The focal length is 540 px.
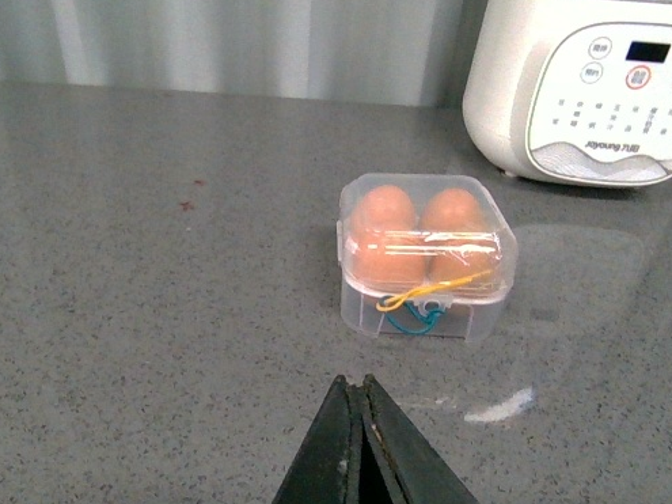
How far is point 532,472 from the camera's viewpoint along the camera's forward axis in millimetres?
244

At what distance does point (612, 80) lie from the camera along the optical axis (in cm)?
45.9

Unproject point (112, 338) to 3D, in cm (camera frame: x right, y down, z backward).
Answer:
(-12.6, 4.9, -29.5)

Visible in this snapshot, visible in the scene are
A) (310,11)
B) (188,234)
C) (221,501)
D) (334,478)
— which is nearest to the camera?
(334,478)

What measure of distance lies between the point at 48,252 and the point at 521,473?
326 millimetres

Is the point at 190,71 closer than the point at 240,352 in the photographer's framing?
No

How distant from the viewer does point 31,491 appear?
209mm

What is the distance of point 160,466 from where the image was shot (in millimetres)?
225

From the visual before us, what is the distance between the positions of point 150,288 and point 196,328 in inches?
2.07

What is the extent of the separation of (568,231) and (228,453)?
0.35m

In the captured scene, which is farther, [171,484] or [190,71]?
[190,71]

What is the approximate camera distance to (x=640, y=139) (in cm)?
48.2

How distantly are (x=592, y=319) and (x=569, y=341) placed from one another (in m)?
0.04

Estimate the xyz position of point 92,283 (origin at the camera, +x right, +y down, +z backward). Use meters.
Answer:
(-0.157, 0.020, -0.339)

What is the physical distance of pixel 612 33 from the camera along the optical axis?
1.453ft

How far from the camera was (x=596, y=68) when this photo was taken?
1.495 feet

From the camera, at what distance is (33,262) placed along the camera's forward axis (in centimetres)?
35.3

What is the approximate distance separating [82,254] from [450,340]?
0.26 m

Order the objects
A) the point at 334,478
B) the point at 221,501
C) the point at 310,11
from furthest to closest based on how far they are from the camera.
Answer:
1. the point at 310,11
2. the point at 221,501
3. the point at 334,478

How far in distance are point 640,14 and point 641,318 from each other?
0.785ft

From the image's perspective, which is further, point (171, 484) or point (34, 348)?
point (34, 348)

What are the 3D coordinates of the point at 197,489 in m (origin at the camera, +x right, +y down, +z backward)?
(-0.058, 0.099, -0.217)

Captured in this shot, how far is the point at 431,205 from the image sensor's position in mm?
351
